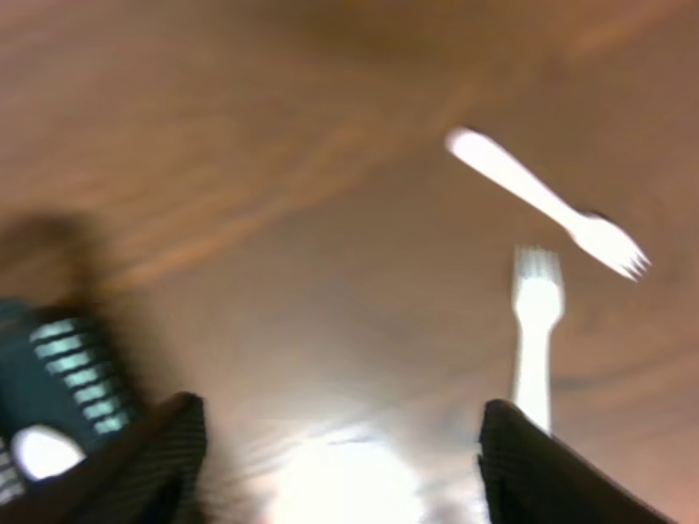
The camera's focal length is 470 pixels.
- what is distance of pixel (x=504, y=175) to the camera
Round it. Say it as you would aloud.
- Thirty-four centimetres.
- From the camera, how far is pixel (x=549, y=99)? Round it. Say it as you would aloud.
- Thirty-four centimetres.
- depth of pixel (x=345, y=325)
Round it. Say it as you would aloud.
- Thirty-five centimetres.
- Give the depth of pixel (x=123, y=240) relative to the camera. Round it. Say it as you would aloud.
- Thirty-six centimetres.
- How far is pixel (x=540, y=198) from where the picture was taken? Round it. Say it as you would aloud.
- Thirty-four centimetres.
- How far back from the lens is pixel (x=328, y=45)? Round it. Say it as you would aloud.
- Thirty-five centimetres.
- Depth to pixel (x=265, y=124), please. Round it. Say it as you would aloud.
- Thirty-five centimetres.
